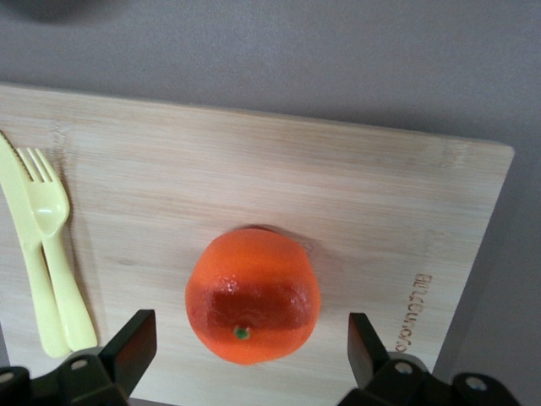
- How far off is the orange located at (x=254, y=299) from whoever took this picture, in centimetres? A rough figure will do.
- 16 cm
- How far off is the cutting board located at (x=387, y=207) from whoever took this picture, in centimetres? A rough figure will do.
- 19 cm
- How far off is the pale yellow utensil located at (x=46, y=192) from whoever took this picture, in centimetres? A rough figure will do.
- 20 cm
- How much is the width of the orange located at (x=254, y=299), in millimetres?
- 70 mm
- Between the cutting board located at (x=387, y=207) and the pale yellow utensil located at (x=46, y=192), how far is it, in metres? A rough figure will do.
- 0.21 m
